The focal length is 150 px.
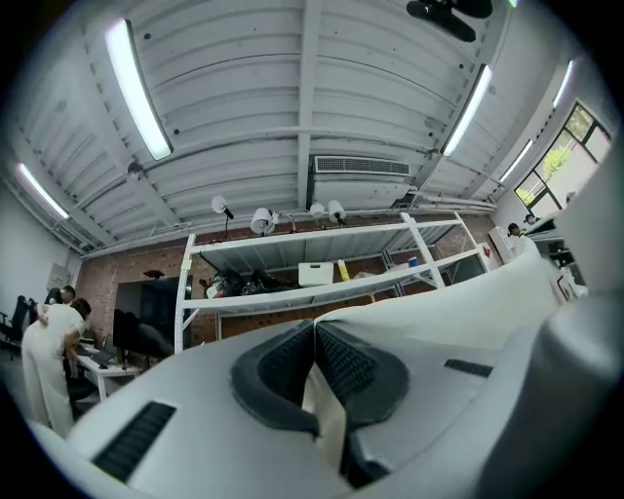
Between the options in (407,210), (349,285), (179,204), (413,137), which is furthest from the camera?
(407,210)

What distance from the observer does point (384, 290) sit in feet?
5.107

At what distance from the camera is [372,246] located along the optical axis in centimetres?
150.8

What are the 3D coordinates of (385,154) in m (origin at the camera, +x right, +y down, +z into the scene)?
(0.947, -1.212, 1.582)

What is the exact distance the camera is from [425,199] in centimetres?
190.7

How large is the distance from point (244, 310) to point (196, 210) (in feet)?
5.434

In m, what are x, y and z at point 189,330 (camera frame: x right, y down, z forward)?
(-0.908, 0.614, 0.819)

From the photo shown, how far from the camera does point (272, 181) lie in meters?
1.722

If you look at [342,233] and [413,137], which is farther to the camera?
[413,137]

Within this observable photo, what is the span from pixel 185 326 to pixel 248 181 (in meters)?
1.627

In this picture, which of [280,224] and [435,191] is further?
[435,191]

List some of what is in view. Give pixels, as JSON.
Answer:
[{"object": "cloth", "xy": [327, 414]}]

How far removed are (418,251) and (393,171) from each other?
1.152 meters

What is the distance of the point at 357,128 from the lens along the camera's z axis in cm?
127.4

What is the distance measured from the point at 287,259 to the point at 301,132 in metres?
1.190

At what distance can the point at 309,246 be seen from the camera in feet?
4.100

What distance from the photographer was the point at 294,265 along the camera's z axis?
62.33 inches

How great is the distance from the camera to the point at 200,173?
1.363 metres
